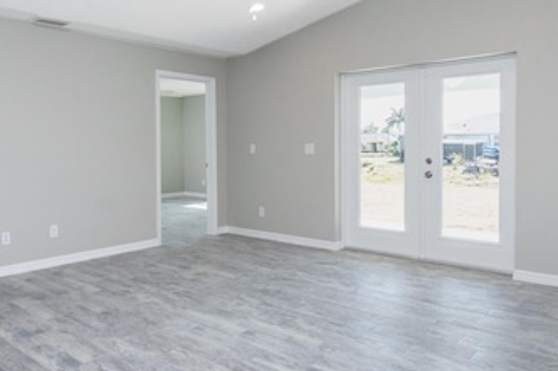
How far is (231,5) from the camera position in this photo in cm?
485

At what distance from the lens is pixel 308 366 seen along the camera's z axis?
287cm

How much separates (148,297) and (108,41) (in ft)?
9.92

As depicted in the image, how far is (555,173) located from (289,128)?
9.88 feet

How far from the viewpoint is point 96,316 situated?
364 cm

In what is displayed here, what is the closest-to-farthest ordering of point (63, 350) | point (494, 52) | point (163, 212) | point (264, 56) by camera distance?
point (63, 350) → point (494, 52) → point (264, 56) → point (163, 212)

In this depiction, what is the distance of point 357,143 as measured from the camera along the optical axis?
5.74 m

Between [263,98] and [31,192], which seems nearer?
[31,192]

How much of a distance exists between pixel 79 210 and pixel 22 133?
1025mm

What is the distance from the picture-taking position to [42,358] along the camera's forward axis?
9.65ft

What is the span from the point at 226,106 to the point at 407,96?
2669mm

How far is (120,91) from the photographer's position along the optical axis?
5545mm

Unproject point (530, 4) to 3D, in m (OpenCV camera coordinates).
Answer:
(2.23, -1.62, 4.25)

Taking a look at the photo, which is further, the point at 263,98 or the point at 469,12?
the point at 263,98

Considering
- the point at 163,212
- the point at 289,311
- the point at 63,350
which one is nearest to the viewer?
the point at 63,350

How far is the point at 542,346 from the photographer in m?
3.13

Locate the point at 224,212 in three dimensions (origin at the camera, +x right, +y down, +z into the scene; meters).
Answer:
(-0.79, 0.37, 6.90)

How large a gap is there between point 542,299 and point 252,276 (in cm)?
248

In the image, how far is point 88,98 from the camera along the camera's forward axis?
5.25 metres

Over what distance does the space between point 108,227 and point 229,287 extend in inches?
78.1

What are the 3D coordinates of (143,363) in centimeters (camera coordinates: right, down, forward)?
(-80, 104, 290)

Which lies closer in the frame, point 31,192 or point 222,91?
point 31,192

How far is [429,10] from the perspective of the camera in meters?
4.85
